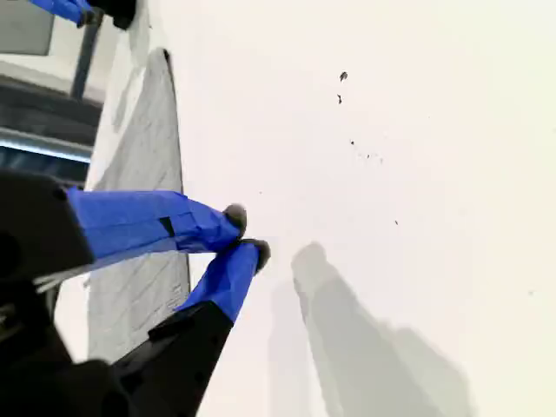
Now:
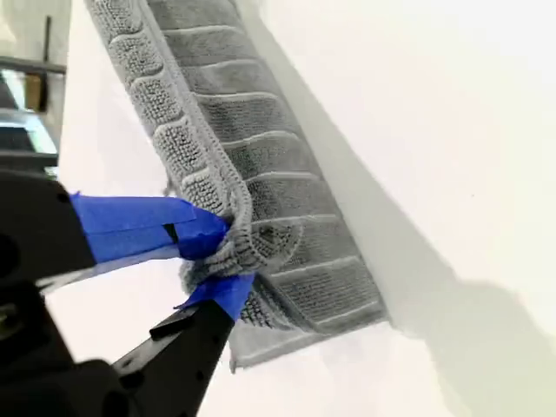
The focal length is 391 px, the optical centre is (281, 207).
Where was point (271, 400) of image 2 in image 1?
out of view
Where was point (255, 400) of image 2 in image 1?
out of view
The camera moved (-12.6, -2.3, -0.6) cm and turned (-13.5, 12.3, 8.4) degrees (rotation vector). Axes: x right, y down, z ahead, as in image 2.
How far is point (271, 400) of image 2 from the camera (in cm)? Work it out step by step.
In image 1: out of view, so can't triangulate
Depth ≈ 27.2 cm
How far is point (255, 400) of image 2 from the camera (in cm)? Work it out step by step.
In image 1: out of view, so can't triangulate
Depth ≈ 28.3 cm
